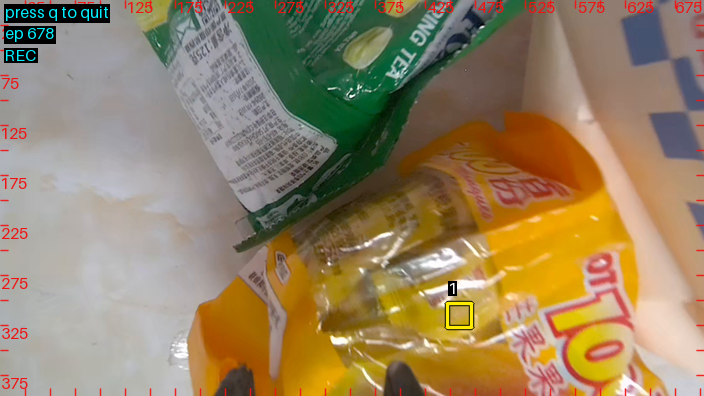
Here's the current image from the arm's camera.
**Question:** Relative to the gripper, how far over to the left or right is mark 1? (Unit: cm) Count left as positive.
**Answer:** -4.0

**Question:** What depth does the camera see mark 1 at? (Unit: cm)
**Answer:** 11.9

